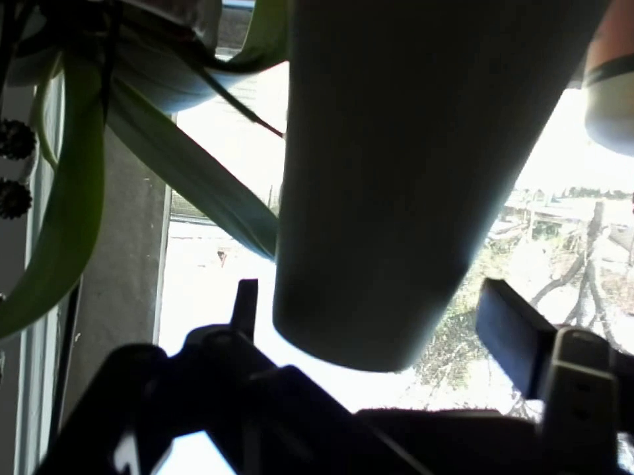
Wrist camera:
Which sits further from the lens, the point at column 587, row 436 or the dark cup seen at column 391, row 198?
Answer:
The dark cup seen at column 391, row 198
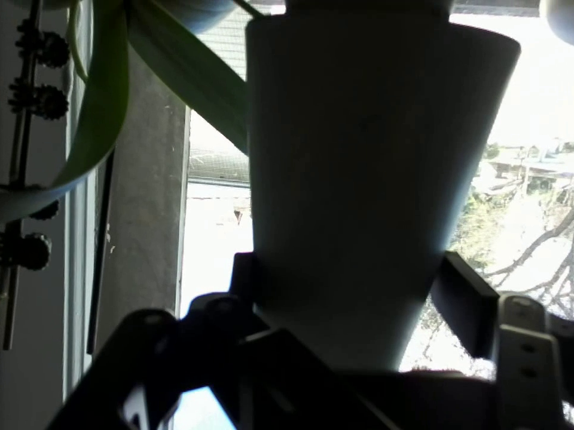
Which sits further from the lens, the point at column 142, row 141 or the point at column 287, row 206?
Answer:
The point at column 142, row 141
